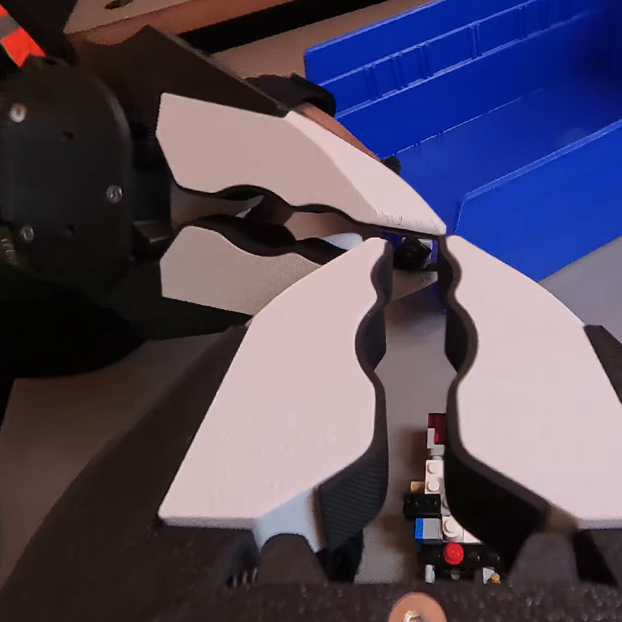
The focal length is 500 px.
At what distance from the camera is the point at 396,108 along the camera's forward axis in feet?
1.266

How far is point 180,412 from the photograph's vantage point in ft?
0.279

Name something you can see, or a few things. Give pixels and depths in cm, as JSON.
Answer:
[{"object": "open blue bin", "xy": [596, 92], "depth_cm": 38.1}]

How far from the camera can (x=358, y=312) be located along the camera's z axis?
0.099 m

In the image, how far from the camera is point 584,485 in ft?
0.204

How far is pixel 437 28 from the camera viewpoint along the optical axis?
0.361 metres

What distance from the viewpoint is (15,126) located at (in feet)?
0.596

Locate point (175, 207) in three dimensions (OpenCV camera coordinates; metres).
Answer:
(-0.043, -0.038, 0.188)

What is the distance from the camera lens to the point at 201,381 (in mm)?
90

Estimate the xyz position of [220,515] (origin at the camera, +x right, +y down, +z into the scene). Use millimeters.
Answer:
(-10, 25, 70)

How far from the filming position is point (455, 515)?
7.6 cm
